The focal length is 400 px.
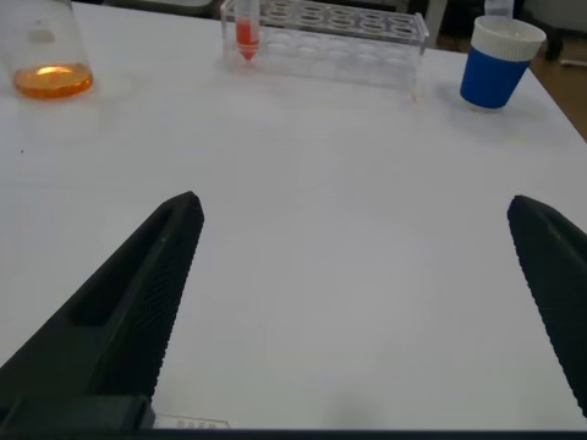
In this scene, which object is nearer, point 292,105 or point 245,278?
point 245,278

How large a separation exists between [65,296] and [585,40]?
4.058m

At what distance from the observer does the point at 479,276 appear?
11.17 inches

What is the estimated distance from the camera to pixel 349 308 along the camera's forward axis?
26.1 centimetres

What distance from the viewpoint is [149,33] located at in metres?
0.578

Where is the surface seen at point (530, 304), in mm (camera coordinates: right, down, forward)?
(167, 60, 266)

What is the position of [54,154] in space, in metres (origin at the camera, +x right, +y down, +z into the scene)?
(-0.209, -0.057, 0.366)

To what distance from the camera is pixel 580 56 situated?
2.770 meters

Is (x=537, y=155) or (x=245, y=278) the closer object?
(x=245, y=278)

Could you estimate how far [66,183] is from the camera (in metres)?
0.338

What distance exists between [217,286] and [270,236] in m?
0.059

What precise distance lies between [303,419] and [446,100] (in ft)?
1.379

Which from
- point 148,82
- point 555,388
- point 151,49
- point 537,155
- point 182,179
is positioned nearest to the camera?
point 555,388

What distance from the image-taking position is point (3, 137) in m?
0.379

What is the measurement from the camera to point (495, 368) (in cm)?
23.3

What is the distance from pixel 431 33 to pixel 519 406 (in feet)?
5.842

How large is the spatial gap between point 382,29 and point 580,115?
86.86 inches

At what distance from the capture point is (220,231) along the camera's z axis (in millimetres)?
307

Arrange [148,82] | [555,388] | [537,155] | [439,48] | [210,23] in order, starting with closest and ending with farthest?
[555,388], [537,155], [148,82], [210,23], [439,48]

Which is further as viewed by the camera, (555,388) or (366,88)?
(366,88)

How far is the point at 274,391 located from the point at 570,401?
0.175m

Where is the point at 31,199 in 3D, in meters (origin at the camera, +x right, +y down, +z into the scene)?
(-0.202, -0.015, 0.323)

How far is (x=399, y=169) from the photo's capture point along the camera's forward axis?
37.6cm
